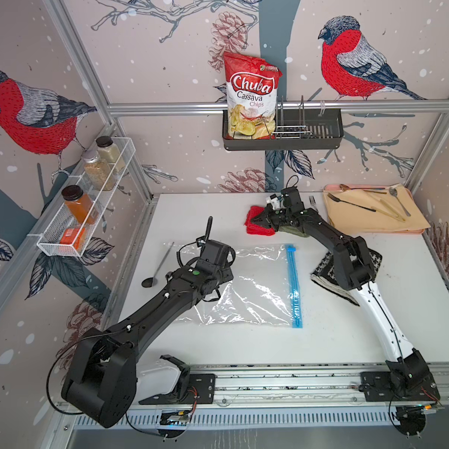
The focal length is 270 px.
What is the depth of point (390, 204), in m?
1.182
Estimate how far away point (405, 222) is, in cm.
111.9
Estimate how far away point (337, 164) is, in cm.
119.7
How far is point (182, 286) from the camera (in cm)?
57.7
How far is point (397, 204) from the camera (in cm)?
118.4
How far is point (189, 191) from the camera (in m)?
1.282
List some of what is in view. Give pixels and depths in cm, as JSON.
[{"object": "black white houndstooth scarf", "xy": [324, 273], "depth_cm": 92.9}, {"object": "clear plastic vacuum bag", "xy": [262, 290], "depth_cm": 87.7}, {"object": "beige tongs", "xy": [398, 215], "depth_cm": 114.5}, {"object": "beige cloth napkin", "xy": [391, 208], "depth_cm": 117.0}, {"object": "silver spoon", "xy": [393, 191], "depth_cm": 122.8}, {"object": "pink tray", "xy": [339, 186], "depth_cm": 125.3}]
